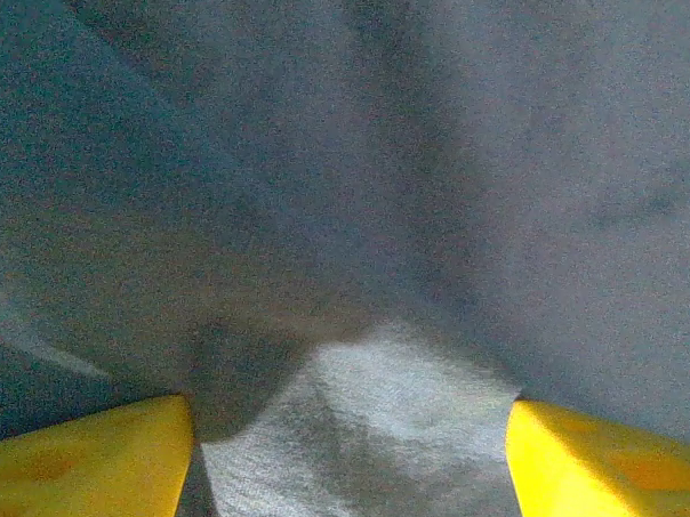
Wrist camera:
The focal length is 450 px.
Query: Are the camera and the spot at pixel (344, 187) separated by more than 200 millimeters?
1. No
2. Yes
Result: 1
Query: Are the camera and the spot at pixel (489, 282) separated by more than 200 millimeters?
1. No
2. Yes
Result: 1
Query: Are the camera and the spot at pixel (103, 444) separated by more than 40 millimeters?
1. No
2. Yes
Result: 2
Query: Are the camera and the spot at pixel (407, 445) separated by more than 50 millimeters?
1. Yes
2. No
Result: 1
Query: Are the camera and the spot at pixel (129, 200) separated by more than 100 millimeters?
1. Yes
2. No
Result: 2
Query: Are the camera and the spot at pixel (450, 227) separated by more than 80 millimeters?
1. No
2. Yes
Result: 2
